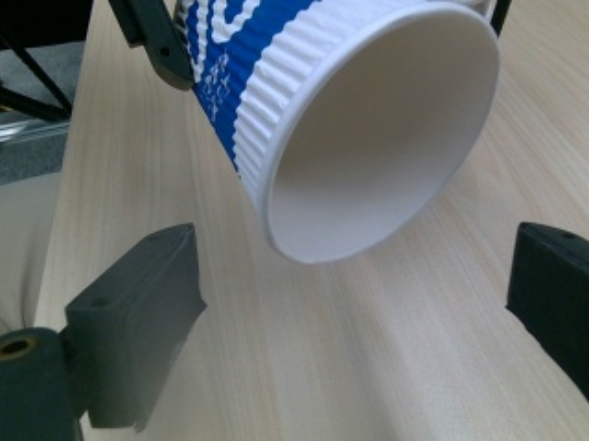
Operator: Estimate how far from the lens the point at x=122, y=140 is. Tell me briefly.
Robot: The distance between the lens and the point at x=122, y=140 is 275 millimetres.
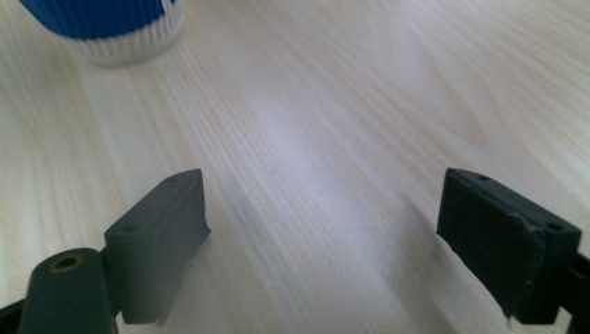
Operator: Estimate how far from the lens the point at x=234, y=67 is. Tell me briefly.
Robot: The distance between the lens and the point at x=234, y=67 is 139 millimetres.
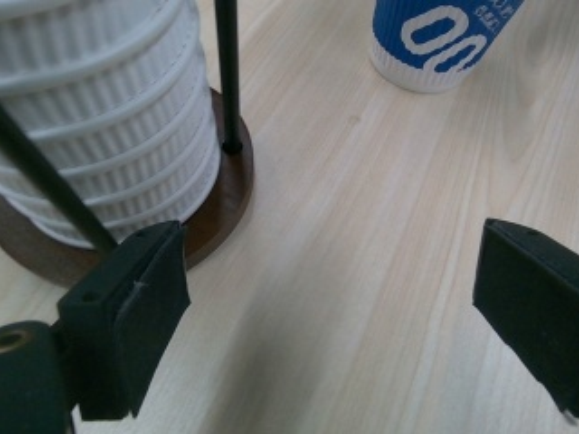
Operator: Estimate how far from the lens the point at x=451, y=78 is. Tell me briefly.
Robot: The distance between the lens and the point at x=451, y=78 is 208 millimetres.
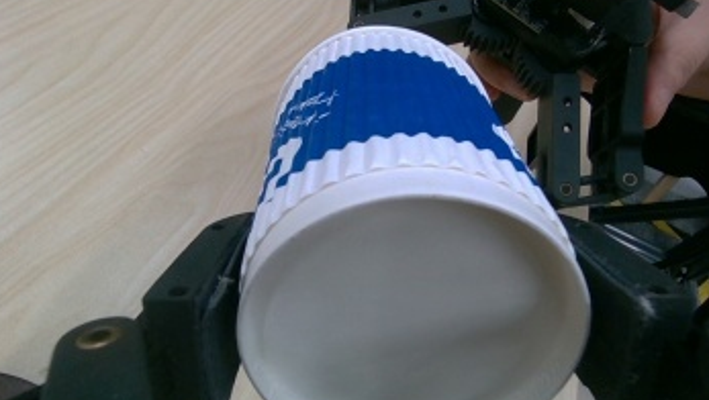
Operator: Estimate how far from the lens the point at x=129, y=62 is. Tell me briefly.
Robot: The distance between the lens and the point at x=129, y=62 is 302 millimetres.
